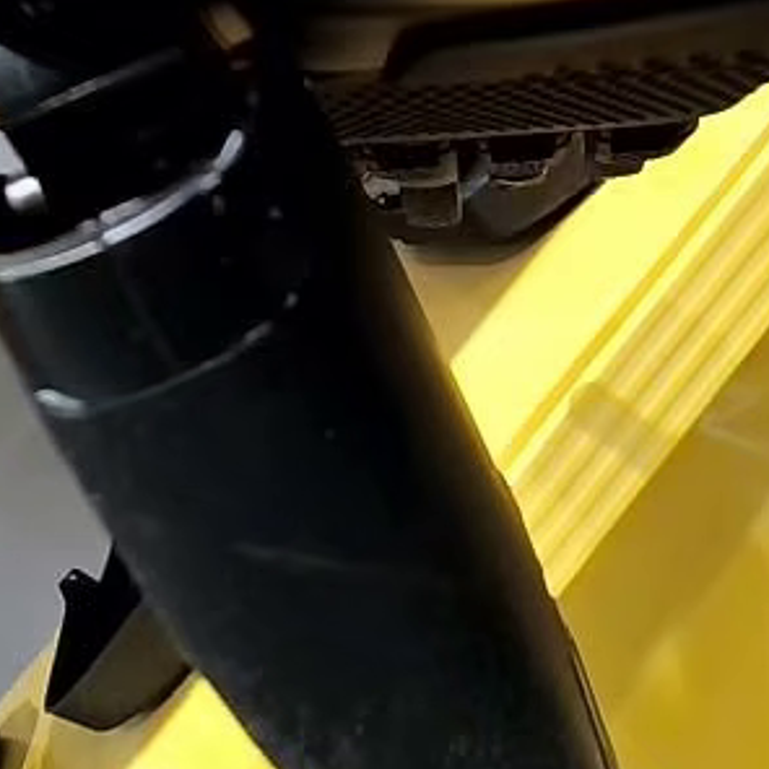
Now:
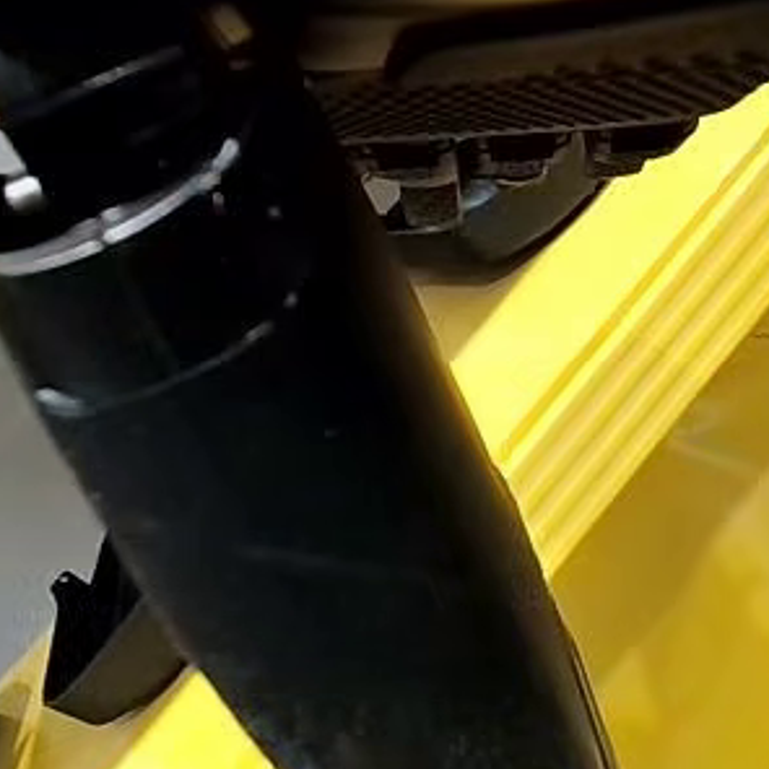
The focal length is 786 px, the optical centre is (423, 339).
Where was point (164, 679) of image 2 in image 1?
[169, 683]
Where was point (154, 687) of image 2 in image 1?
[159, 691]
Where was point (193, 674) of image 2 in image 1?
[197, 679]
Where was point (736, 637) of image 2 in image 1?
out of view
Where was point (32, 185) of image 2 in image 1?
on the gripper
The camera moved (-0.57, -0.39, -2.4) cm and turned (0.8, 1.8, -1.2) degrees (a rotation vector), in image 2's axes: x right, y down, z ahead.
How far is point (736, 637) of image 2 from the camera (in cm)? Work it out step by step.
Same point in image 1: out of view, so can't triangulate
Depth ~ 54.2 cm
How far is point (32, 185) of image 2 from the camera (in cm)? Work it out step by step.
Same point in image 1: it moves with the camera, so can't triangulate
Depth ~ 5.7 cm
